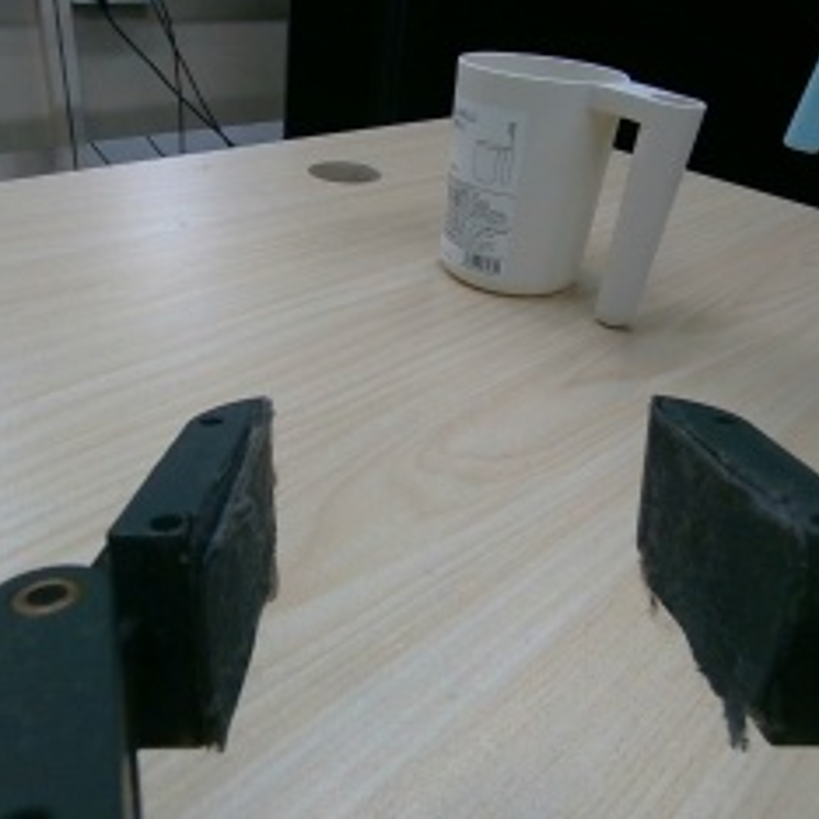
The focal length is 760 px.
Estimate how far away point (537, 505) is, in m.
0.229
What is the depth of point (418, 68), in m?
1.336
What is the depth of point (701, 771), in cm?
16.0
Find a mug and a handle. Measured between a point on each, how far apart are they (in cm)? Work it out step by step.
Mug: at (544, 106), depth ≈ 30.4 cm
Handle: at (663, 110), depth ≈ 28.3 cm
Gap across the image ≈ 4.2 cm
Depth gap = 30.4 − 28.3 = 2.1 cm
Total distance = √(gap across the image² + depth gap²) = √(4.2² + 2.1²) = 4.7 cm
